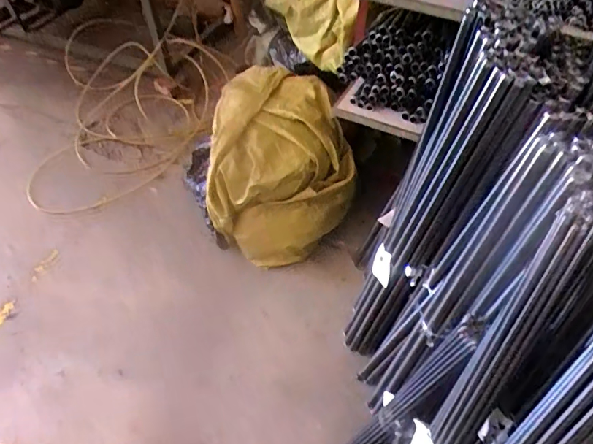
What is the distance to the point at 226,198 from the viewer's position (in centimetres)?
135.2

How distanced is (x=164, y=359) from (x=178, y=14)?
160.6 centimetres

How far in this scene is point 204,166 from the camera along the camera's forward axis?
159.8cm

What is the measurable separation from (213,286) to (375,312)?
53.7 centimetres

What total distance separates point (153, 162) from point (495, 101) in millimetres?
1312

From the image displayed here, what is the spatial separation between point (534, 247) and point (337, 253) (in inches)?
31.00

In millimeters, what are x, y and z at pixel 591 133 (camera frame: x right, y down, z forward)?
(495, -149, 748)

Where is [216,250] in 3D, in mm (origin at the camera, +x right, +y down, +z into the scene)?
(-266, 96, 1481)

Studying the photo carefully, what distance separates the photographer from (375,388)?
121.8 cm

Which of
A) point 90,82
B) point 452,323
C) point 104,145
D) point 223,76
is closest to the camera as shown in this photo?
point 452,323

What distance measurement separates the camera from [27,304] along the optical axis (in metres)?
1.399

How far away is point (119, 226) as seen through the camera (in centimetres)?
157.3

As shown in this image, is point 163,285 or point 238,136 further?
point 163,285

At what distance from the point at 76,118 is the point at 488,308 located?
1751mm

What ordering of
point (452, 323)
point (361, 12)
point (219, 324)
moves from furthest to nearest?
point (219, 324) > point (361, 12) > point (452, 323)

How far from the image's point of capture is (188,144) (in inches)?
67.14

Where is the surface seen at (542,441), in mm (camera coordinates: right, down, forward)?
(353, 314, 638)

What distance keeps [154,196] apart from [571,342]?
1.361m

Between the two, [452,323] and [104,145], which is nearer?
[452,323]

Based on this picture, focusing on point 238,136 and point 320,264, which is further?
point 320,264

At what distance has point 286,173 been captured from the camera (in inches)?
52.16

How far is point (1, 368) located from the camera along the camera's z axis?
1304 mm

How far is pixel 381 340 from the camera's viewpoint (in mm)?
1197
